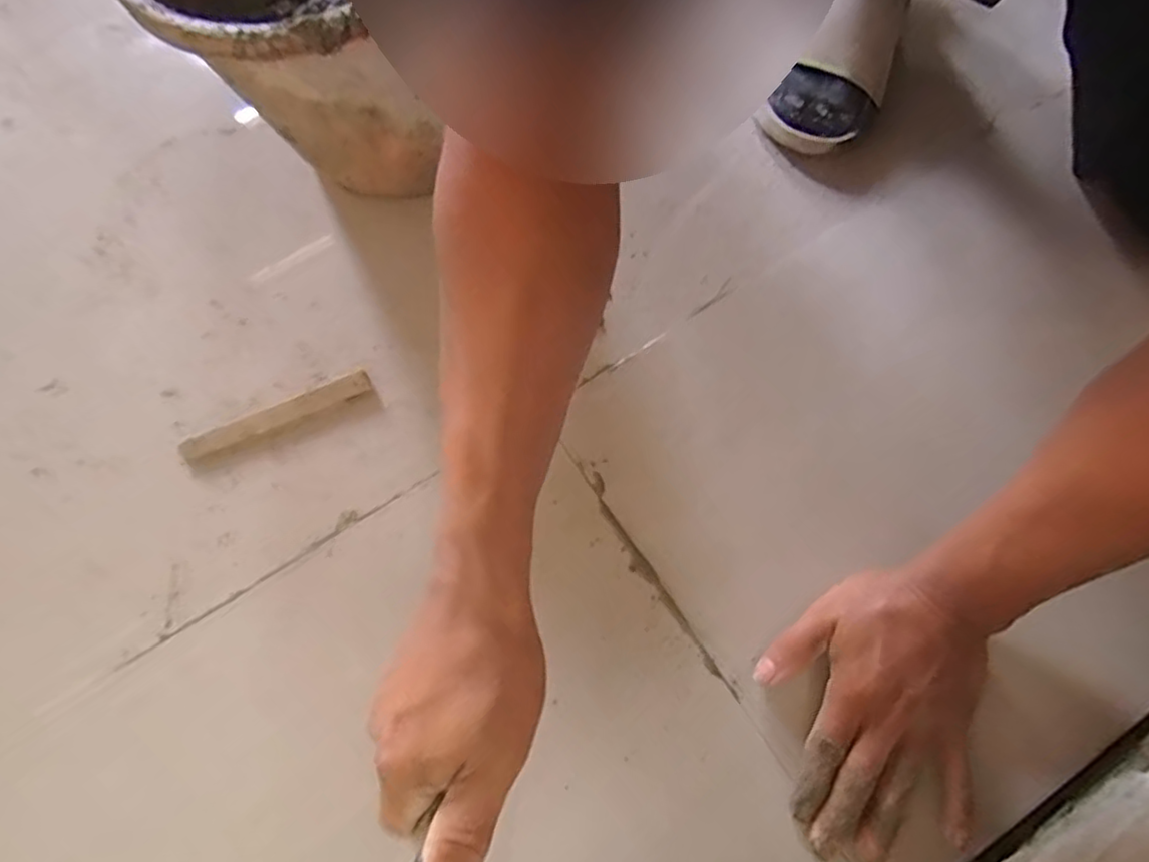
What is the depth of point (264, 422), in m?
0.455
